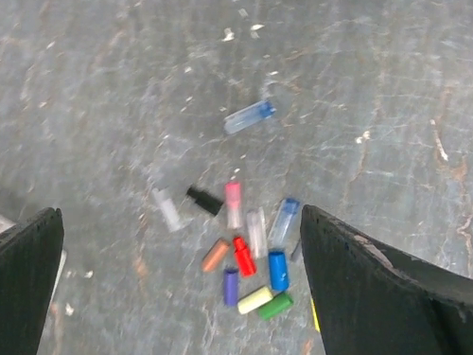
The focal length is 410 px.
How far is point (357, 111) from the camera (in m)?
0.334
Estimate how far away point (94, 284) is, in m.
0.413
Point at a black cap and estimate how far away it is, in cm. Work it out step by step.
Location: (210, 204)
Edge pixels: (187, 190), (220, 209)
Size in the image = √((220 − 187)² + (209 − 190)²) = 38 px
Actual size ≈ 3.4 cm
Depth = focal length × actual size ÷ size in the image = 410 × 3.4 ÷ 38 = 36.7 cm
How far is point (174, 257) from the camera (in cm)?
38.7
